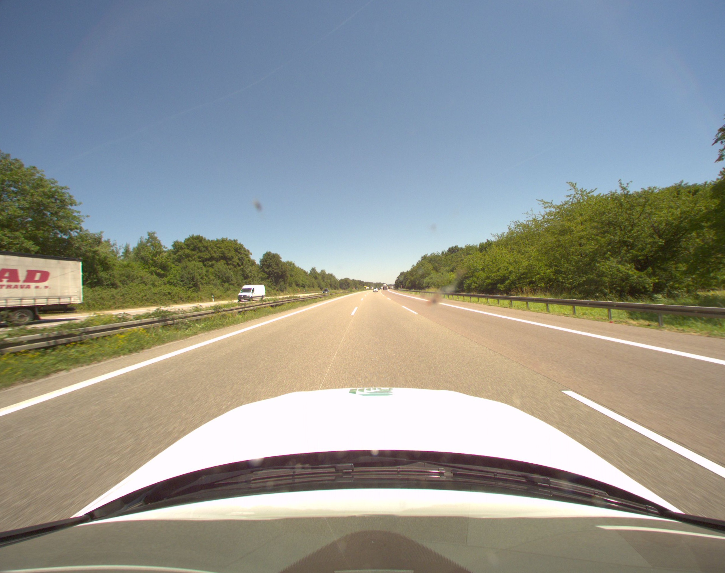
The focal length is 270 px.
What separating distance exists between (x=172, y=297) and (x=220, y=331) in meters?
37.2

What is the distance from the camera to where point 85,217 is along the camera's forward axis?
2990cm

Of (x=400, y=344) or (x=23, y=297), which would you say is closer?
(x=400, y=344)

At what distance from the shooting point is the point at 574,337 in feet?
25.3

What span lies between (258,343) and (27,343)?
15.1 feet

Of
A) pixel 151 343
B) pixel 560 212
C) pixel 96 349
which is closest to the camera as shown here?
pixel 96 349

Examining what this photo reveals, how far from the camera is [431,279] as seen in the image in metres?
72.1

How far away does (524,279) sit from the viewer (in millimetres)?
26543

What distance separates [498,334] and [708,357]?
4.11 metres

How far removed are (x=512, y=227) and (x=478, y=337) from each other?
132 feet

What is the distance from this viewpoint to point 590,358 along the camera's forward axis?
5.48 meters

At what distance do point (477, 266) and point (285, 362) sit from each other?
41093 millimetres

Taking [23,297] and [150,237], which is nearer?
[23,297]

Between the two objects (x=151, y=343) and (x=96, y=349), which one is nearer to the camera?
(x=96, y=349)

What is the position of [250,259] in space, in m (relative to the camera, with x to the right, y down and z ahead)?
(-31.64, -6.78, 73.39)

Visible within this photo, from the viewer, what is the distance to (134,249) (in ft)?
140

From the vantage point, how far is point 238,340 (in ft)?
27.6

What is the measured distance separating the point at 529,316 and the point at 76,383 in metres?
15.5

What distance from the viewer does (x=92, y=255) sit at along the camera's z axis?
99.5 ft

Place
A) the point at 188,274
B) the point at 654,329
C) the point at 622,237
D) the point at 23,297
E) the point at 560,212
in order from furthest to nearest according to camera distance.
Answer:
the point at 188,274, the point at 560,212, the point at 622,237, the point at 23,297, the point at 654,329

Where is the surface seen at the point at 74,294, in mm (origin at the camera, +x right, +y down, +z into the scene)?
(-18860, 595, 17456)

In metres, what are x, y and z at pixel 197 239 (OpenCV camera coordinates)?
(-37.86, -10.05, 60.26)

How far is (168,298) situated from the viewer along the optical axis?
38842mm
